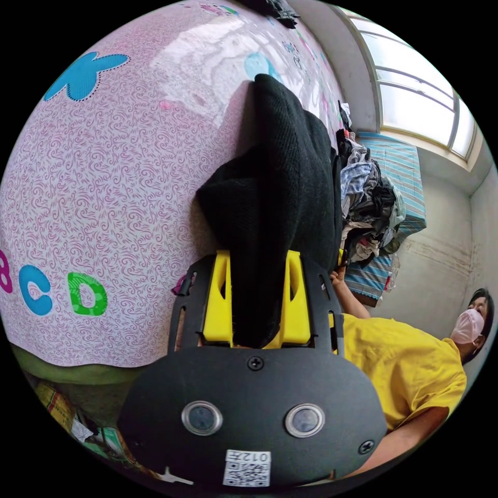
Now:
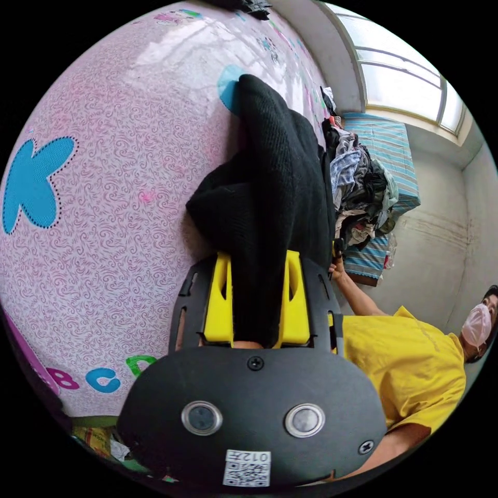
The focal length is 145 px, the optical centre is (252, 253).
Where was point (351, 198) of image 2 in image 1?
[359, 209]
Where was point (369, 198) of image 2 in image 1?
[377, 212]
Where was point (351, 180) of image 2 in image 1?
[361, 190]
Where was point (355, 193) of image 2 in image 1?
[363, 204]
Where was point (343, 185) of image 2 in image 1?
[352, 194]
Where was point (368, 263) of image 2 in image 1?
[369, 282]
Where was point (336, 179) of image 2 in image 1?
[346, 186]
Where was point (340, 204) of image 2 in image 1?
[347, 212]
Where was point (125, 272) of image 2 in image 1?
[114, 156]
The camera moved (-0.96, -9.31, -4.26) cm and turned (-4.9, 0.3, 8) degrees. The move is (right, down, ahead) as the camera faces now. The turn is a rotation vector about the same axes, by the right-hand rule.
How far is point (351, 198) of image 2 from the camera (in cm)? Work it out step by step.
Same point in image 1: (359, 209)
Lens distortion: too large to triangulate
Estimated depth ≈ 85.7 cm
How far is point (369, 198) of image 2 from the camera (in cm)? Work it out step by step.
Same point in image 1: (377, 212)
Lens distortion: too large to triangulate
Estimated depth ≈ 85.1 cm
